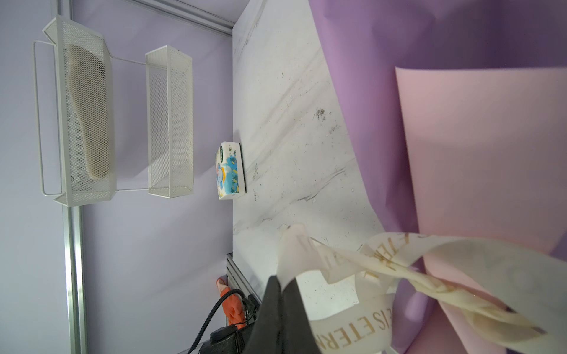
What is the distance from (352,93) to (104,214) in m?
0.66

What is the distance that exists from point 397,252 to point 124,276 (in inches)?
27.91

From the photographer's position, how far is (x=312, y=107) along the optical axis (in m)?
0.32

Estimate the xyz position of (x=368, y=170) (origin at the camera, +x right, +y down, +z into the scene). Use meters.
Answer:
(0.061, -0.001, 0.135)

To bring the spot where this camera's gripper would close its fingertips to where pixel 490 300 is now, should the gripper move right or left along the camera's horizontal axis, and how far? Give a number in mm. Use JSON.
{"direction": "right", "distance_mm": 102}

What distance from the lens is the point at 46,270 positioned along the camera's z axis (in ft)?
1.53

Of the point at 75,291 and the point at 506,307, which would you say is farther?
the point at 75,291

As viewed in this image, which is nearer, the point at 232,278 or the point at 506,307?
the point at 506,307

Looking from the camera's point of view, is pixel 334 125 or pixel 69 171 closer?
pixel 334 125

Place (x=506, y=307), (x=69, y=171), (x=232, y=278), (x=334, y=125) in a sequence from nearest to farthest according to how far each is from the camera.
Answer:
1. (x=506, y=307)
2. (x=334, y=125)
3. (x=69, y=171)
4. (x=232, y=278)

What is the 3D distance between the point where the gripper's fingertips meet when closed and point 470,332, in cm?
9.6

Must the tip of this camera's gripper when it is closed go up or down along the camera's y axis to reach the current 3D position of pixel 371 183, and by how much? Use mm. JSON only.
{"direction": "up", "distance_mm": 43}

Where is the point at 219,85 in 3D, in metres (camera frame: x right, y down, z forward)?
(-0.196, -0.265, 0.649)

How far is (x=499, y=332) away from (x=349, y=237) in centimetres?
17.1

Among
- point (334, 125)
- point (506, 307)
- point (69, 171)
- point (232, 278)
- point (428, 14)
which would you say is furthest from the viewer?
point (232, 278)

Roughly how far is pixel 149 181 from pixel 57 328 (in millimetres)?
386

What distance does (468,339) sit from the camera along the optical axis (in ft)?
0.32

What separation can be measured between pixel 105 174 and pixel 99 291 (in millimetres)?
332

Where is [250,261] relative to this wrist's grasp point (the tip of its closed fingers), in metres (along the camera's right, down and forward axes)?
(-0.079, 0.177, 0.443)

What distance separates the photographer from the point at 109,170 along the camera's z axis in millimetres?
431

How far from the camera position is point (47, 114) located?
44.6cm

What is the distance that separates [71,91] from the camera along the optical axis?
36.6 cm

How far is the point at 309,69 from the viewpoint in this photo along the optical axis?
319 millimetres

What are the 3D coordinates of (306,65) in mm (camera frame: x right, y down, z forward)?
(44, -163, 325)

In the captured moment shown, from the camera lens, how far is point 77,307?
49.5cm

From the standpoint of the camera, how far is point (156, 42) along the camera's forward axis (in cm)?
55.3

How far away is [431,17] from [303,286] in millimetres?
360
